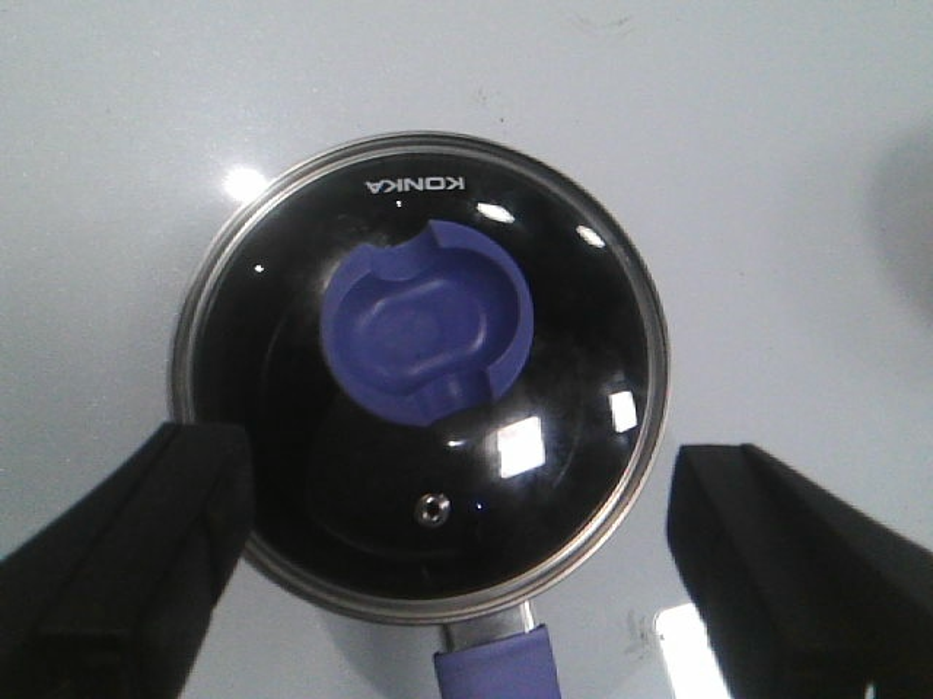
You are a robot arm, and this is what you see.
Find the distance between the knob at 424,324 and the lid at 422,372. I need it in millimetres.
About 14 mm, straight-line.
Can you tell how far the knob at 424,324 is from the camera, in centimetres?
Roughly 19.9 cm from the viewpoint.
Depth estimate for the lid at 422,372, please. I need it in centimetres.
Close to 19.6 cm.
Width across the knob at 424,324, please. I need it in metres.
0.058 m, roughly.
